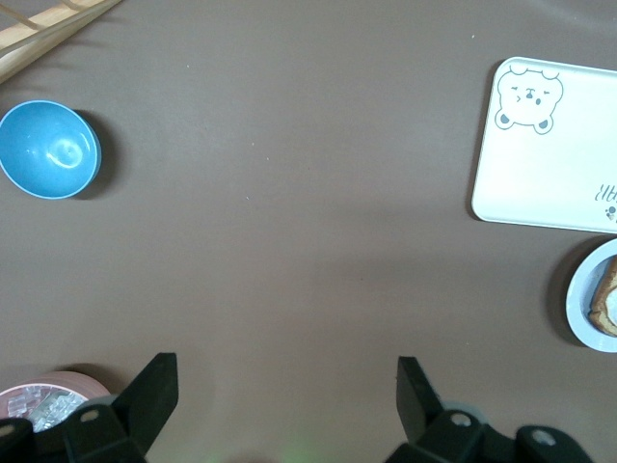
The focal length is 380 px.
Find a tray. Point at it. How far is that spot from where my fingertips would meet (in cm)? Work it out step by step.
Where the fingertips would meet: pixel (288, 377), depth ≈ 16.4 cm
Tray: pixel (547, 166), depth ≈ 63.9 cm
Ahead = object depth - fingertip depth = 63.9 - 16.4 = 47.5 cm
Right of the fingertips ≈ 41.7 cm
Down from the fingertips ≈ -18.2 cm
Distance = sqrt(ahead^2 + right^2 + down^2) = sqrt(47.5^2 + 41.7^2 + (-18.2)^2) = 65.8 cm
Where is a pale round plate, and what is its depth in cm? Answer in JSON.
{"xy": [588, 275], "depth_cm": 65.8}
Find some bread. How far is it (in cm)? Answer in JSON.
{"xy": [599, 313], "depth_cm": 67.1}
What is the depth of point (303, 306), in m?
0.648
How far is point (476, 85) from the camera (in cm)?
60.5
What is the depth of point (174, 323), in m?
0.633
